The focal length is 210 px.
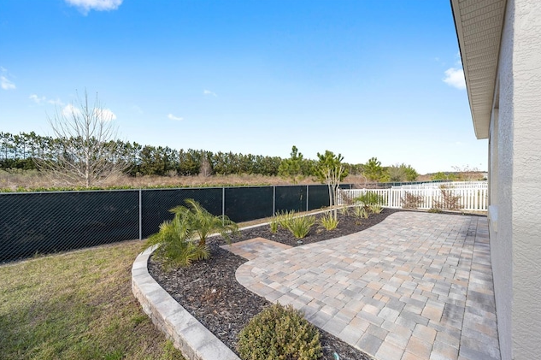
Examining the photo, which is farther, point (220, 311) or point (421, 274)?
point (421, 274)

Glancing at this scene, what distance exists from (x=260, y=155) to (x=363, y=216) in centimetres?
1896

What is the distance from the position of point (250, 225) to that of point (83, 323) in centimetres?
496

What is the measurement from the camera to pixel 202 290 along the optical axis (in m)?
2.76

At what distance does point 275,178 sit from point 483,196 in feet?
59.7

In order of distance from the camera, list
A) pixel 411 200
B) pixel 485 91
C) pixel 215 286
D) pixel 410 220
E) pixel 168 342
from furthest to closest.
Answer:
pixel 411 200
pixel 410 220
pixel 485 91
pixel 215 286
pixel 168 342

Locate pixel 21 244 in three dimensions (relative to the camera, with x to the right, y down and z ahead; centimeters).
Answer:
(-493, 127, 425)

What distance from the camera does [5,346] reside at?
2006 millimetres

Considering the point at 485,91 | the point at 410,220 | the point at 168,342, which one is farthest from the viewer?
the point at 410,220

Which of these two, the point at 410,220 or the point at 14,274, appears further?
the point at 410,220

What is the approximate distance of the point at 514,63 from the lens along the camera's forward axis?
1043 millimetres

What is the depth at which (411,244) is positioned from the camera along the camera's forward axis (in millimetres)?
4632

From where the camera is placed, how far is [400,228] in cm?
605

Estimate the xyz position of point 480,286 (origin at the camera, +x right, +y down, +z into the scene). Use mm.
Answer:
(2751, 1397, 2822)

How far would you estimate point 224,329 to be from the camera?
6.63ft

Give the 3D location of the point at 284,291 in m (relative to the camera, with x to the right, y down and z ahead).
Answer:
(0.17, 1.41, 2.73)

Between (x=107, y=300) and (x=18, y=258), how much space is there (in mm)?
3179

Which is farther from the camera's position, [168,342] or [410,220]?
[410,220]

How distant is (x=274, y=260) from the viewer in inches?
150

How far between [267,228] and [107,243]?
399 centimetres

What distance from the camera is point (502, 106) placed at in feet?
5.78

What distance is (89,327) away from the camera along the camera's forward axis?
2.26m

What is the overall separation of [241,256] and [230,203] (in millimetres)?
3703
